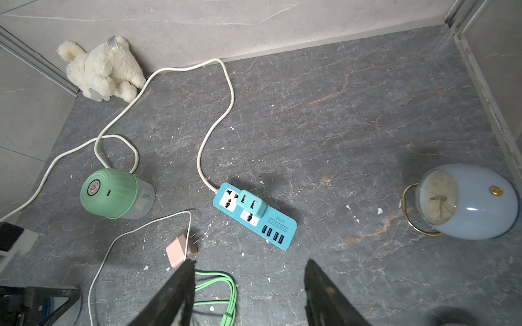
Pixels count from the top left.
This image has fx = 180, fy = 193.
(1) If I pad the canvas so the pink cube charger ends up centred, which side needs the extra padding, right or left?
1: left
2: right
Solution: 1
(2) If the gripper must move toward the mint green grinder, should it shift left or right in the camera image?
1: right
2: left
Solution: 2
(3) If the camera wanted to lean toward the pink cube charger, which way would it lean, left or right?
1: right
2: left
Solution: 2
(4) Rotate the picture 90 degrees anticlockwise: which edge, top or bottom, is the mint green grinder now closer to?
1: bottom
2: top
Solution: 1
